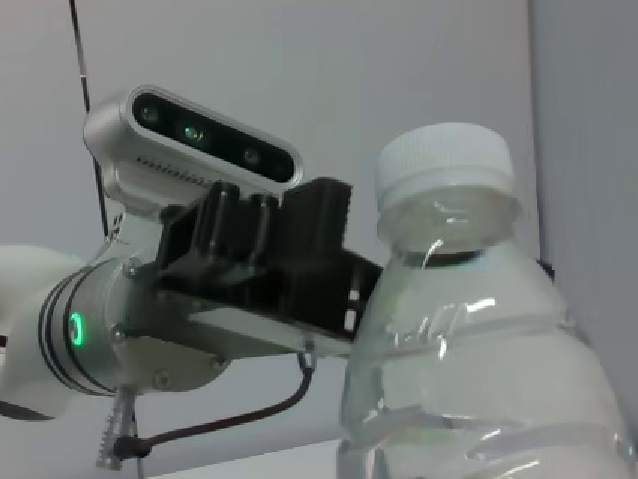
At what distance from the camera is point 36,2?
711mm

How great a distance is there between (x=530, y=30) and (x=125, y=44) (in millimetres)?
373

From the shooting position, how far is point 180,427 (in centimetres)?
80.1

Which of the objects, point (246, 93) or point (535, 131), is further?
point (535, 131)

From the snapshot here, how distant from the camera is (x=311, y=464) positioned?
77.9cm

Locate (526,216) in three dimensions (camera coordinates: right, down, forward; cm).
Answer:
(19.9, -2.2, 88.8)

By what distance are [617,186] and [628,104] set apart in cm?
7.0

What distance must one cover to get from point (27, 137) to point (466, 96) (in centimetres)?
39.1

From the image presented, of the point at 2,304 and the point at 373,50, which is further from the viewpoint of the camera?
the point at 373,50

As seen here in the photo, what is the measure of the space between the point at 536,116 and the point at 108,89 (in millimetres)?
399

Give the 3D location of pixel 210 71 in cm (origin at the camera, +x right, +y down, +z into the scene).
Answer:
(-9.1, -14.2, 76.4)

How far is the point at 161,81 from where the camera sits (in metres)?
0.75

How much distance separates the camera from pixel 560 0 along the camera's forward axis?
81.0cm

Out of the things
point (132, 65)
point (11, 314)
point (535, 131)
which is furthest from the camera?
point (535, 131)

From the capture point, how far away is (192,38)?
75.6 centimetres

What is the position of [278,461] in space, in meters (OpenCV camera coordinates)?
(-0.035, 0.193, 0.789)

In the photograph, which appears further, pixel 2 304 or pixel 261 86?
pixel 261 86

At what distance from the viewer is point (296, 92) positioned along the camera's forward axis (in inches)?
31.13

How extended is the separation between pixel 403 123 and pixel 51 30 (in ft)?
1.03

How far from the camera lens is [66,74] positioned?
0.73 metres

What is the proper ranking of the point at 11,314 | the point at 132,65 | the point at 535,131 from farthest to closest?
the point at 535,131 > the point at 132,65 > the point at 11,314

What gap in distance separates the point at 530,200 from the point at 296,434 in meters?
0.32

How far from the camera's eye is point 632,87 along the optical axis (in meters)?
0.73
